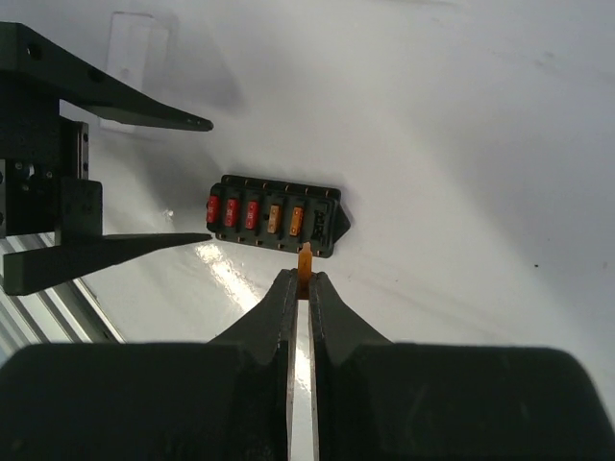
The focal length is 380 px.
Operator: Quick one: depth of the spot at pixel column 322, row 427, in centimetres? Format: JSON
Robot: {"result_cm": 6.3}
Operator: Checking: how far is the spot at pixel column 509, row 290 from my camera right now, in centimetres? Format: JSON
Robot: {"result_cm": 26.3}
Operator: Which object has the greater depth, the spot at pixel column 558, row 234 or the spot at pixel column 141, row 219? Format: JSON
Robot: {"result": "spot at pixel column 141, row 219"}
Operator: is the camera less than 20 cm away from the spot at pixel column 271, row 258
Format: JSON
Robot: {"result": false}
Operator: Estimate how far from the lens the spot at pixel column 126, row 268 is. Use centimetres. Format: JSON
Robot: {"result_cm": 33.2}
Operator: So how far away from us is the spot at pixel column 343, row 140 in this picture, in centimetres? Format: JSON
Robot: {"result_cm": 27.9}
